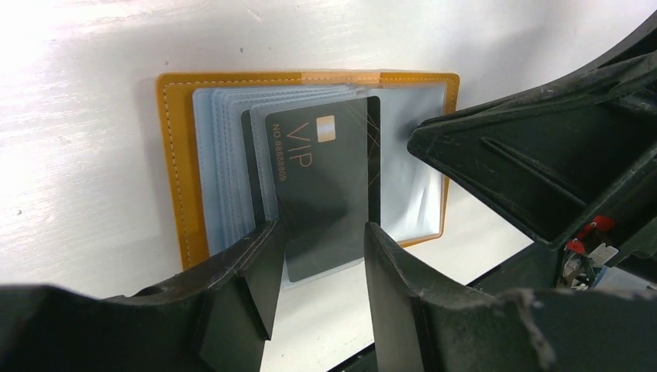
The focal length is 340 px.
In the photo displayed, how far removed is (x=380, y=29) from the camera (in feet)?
0.524

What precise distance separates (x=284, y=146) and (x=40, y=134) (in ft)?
0.272

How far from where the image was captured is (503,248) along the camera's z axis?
0.295 m

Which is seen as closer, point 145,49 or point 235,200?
point 145,49

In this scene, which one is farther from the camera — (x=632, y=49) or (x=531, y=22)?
(x=531, y=22)

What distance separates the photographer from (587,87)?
0.127 meters

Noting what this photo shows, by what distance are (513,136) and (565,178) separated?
0.028 metres

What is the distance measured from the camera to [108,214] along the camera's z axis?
12.8cm

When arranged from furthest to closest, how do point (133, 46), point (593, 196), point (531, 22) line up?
point (531, 22) → point (593, 196) → point (133, 46)

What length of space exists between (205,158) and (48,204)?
55mm

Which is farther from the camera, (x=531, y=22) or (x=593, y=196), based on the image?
(x=531, y=22)

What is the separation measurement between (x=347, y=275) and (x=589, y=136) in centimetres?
14.1

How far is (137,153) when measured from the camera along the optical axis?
12.6cm

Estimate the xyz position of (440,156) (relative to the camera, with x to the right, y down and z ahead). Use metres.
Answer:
(0.053, -0.017, 0.165)

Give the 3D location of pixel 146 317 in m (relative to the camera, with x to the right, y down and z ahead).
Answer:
(-0.025, 0.017, 0.045)

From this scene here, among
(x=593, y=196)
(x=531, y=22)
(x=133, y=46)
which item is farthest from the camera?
(x=531, y=22)

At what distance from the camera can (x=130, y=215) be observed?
132 millimetres

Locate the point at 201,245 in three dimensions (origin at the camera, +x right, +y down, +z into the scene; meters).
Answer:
(-0.058, 0.024, 0.148)

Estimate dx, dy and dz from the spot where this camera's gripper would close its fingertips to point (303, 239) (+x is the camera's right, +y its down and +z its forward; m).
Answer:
(-0.010, 0.008, 0.016)

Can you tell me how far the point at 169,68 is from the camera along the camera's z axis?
0.400ft

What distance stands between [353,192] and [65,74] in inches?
4.85

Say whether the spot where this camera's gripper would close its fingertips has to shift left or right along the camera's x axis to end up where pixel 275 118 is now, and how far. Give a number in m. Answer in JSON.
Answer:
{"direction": "left", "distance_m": 0.019}

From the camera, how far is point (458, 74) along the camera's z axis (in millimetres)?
195

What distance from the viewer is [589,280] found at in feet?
1.302

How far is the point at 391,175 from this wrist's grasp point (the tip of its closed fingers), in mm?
59

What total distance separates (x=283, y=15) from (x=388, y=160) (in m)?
0.089

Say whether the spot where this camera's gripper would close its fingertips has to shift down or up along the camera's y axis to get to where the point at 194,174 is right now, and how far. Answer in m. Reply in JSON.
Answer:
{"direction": "up", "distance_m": 0.023}
